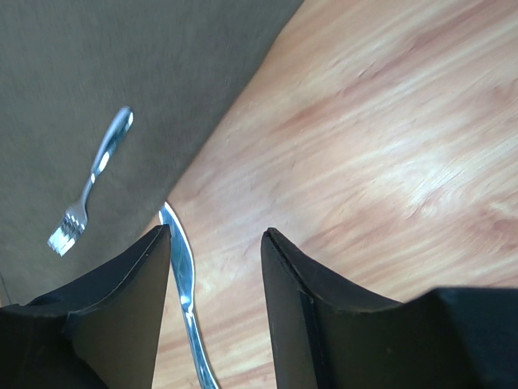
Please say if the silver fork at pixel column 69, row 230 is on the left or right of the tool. left
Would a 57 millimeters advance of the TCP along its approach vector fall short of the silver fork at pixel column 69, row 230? yep
